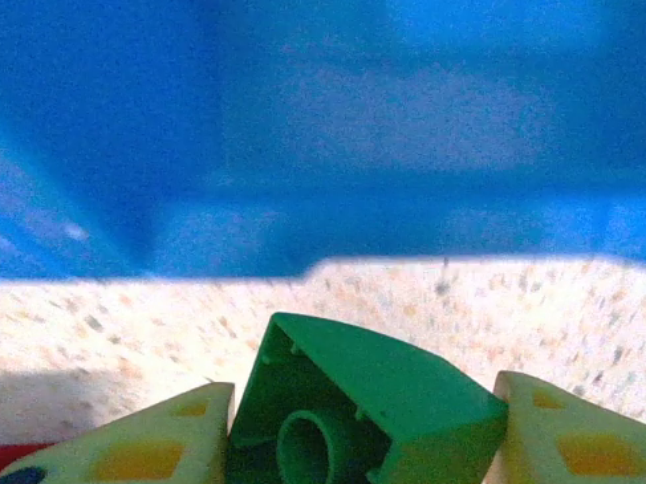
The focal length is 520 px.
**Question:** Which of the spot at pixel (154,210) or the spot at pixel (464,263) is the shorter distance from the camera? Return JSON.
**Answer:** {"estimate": "spot at pixel (154,210)"}

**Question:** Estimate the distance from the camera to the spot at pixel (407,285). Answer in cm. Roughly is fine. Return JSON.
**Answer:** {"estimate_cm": 15}

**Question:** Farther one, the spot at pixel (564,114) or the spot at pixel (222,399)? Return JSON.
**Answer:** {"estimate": "spot at pixel (564,114)"}

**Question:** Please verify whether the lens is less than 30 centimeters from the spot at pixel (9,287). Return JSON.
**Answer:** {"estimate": true}

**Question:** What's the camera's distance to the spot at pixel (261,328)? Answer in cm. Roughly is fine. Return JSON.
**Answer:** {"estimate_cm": 15}

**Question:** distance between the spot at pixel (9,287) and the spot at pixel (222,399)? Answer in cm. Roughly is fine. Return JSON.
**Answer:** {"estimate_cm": 11}

